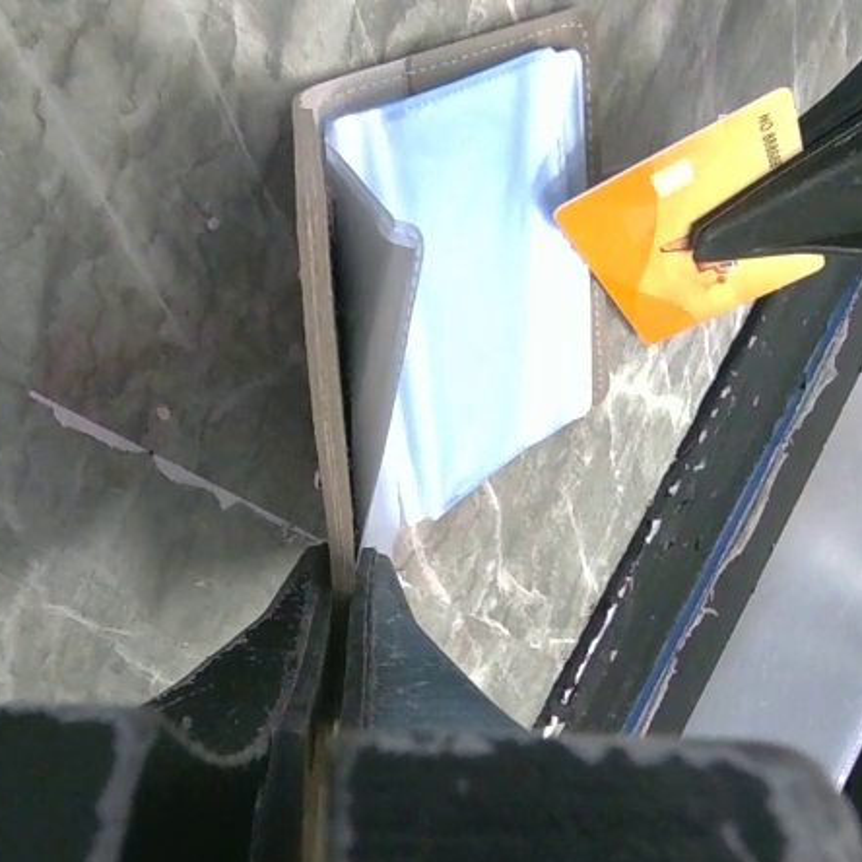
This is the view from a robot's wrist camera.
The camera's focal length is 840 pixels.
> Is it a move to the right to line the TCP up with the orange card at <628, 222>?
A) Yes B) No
A
